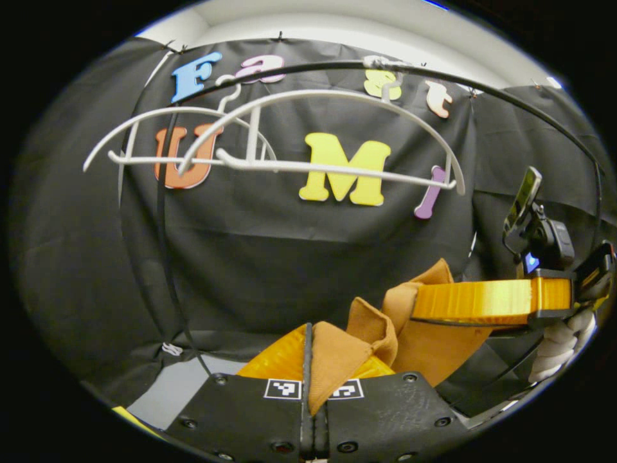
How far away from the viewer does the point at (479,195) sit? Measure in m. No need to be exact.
0.67 metres
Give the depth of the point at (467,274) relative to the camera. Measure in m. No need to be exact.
0.77 metres
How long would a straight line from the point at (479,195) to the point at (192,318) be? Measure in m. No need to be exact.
1.46 metres
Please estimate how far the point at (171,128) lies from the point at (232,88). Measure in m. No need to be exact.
0.56 metres
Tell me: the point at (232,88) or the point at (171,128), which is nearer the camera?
the point at (171,128)
